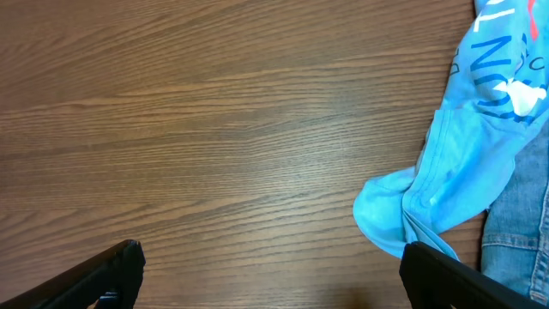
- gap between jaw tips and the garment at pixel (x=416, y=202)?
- 0.242 m.
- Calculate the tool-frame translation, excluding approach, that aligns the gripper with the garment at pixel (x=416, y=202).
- Right: 0.148 m; down: 0.093 m.
